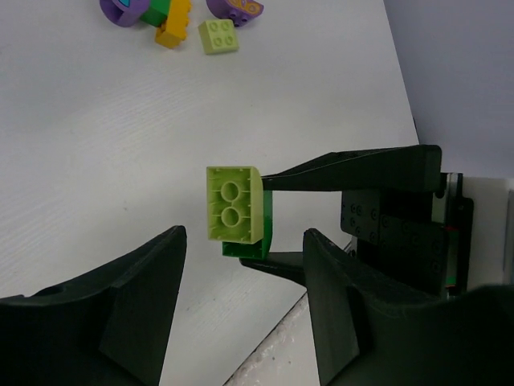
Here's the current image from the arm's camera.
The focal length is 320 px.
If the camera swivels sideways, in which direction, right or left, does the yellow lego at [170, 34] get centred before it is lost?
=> left
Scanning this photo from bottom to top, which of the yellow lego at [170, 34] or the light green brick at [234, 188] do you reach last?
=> the yellow lego
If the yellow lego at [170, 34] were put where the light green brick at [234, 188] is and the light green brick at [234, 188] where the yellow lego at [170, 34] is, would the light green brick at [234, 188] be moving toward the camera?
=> no
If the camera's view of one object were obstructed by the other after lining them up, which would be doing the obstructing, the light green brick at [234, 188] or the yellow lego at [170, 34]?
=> the light green brick
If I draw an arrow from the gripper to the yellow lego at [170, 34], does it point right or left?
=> left
